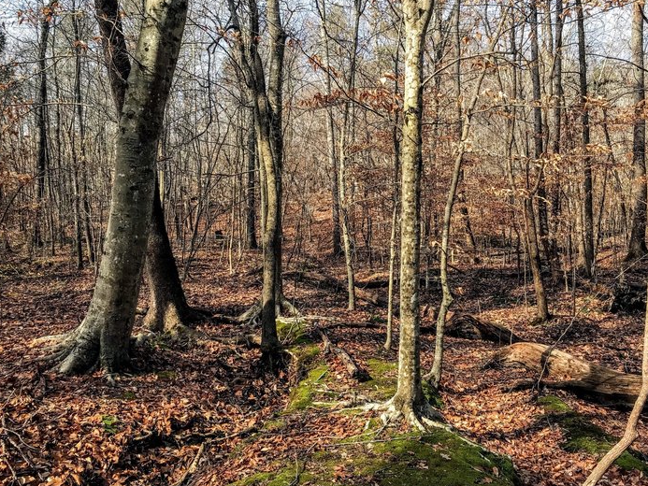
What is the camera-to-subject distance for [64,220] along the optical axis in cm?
2269

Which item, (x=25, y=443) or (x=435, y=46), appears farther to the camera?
(x=435, y=46)

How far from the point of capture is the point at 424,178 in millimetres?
15665

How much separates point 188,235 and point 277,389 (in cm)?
2406

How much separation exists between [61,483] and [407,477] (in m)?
3.12

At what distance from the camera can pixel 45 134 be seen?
21.3 meters

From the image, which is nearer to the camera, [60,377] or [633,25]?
[60,377]

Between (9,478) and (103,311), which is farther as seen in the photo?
(103,311)

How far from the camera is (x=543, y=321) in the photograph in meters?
12.2

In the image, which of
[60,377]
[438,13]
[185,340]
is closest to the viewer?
[60,377]

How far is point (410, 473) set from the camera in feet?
13.1

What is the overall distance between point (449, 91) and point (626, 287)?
766cm

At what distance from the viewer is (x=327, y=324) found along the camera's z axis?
1023 centimetres

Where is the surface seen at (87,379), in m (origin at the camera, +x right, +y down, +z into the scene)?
(-3.07, 1.78, 6.08)

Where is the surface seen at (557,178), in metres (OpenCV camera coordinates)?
(6.50, -1.77, 12.92)

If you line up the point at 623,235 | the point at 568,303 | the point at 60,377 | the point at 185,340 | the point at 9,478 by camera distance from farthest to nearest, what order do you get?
the point at 623,235 → the point at 568,303 → the point at 185,340 → the point at 60,377 → the point at 9,478

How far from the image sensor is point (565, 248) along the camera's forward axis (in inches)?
782

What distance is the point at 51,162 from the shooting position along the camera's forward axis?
948 inches

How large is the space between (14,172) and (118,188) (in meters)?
12.1

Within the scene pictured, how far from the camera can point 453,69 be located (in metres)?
16.0

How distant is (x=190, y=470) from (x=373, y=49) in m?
15.6

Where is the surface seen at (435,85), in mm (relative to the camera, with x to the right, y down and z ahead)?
(3165, -4465, 13347)

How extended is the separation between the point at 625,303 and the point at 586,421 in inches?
318
